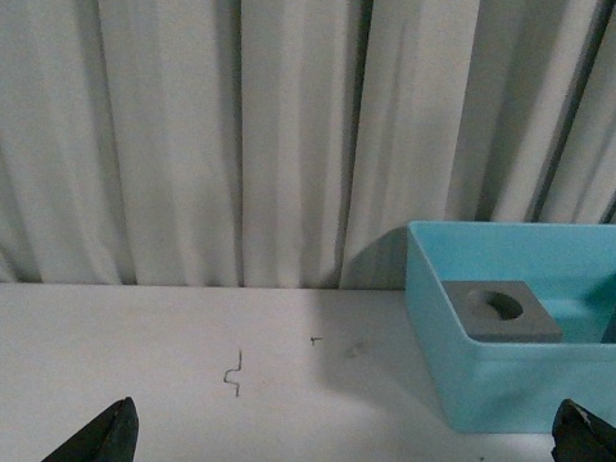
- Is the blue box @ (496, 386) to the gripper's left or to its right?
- right
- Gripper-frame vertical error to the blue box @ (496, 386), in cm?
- 19.8 cm down
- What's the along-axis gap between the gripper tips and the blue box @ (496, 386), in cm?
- 24.2 cm
